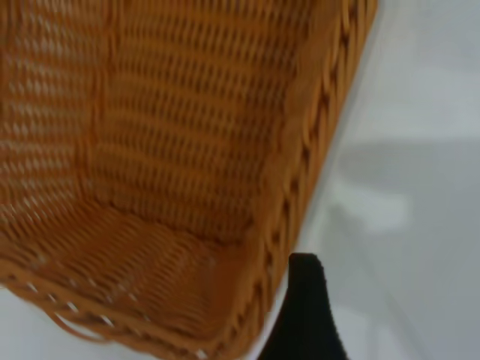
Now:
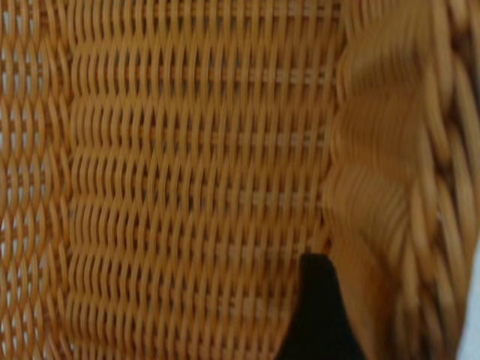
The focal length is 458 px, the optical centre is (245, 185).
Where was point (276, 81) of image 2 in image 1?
[271, 13]
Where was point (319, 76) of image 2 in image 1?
[300, 15]
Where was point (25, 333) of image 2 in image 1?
[62, 160]
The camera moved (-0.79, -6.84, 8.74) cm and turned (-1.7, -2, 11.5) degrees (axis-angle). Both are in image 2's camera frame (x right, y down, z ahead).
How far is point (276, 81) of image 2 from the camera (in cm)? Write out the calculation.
Same point in image 1: (271, 13)
Lens distortion: small
Corrected for the turn = (271, 13) rotated by (1.7, 2, -11.5) degrees = (251, -6)
Parallax in y = -6 - 81 = -87 px
Pixels from centre = -6 - 185 = -191 px
Depth = (focal length * move down - pixels from centre * move ahead) / parallax = (458 * (-6.84) - (-191) * 8.74) / (-87) = (-3132.72 - (-1669.34)) / (-87) = -1463.38 / (-87) = 16.8 cm
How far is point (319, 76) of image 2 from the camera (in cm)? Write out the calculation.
Same point in image 1: (300, 15)
Lens distortion: small
Corrected for the turn = (300, 15) rotated by (1.7, 2, -11.5) degrees = (280, -11)
Parallax in y = -11 - 76 = -87 px
Pixels from centre = -11 - 185 = -196 px
Depth = (focal length * move down - pixels from centre * move ahead) / parallax = (458 * (-6.84) - (-196) * 8.74) / (-87) = (-3132.72 - (-1713.04)) / (-87) = -1419.68 / (-87) = 16.3 cm
